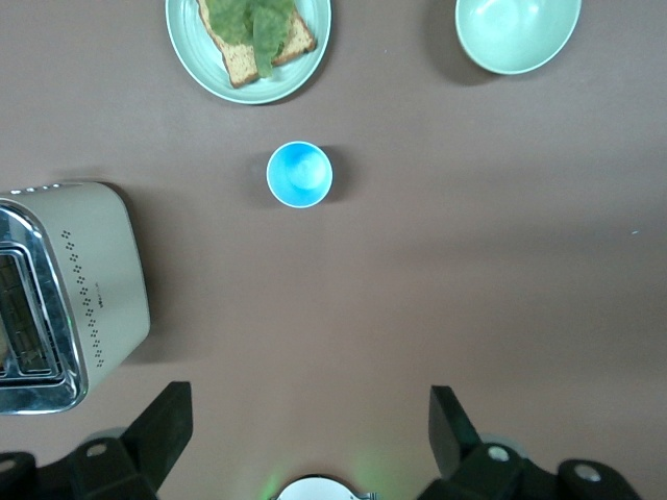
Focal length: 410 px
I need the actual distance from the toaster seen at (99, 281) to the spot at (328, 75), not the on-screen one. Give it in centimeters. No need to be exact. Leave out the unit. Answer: 38
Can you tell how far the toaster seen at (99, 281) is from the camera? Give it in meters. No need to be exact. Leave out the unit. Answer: 0.48
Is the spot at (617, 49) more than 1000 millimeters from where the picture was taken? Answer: No.
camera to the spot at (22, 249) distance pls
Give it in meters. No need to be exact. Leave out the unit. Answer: 0.40
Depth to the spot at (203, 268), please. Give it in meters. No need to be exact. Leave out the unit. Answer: 0.60
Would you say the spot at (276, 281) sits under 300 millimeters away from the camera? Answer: No.
